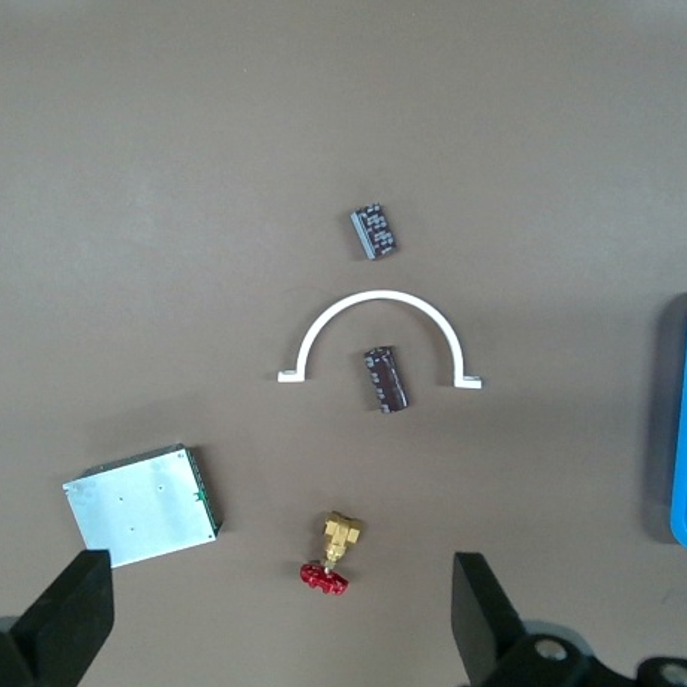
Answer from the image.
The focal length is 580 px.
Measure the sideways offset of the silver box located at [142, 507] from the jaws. 165 mm to the left
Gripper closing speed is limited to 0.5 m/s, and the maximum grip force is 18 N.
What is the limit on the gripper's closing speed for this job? The gripper's closing speed is limited to 0.5 m/s.
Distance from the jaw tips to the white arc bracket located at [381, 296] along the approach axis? around 399 mm
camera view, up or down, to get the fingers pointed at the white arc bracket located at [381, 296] up
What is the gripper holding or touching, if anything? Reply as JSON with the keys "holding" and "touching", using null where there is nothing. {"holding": null, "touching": null}
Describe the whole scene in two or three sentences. Several parts are spread out on a plain grey-brown surface, including a white arch-shaped piece, two dark cylinders with pale markings, a silver metal box and a brass fitting with a red handle. Part of a blue object shows at the right edge. Black gripper fingers reach in from the bottom corners.
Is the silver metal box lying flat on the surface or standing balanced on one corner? The silver metal box is lying flat on the surface.
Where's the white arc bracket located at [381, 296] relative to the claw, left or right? right
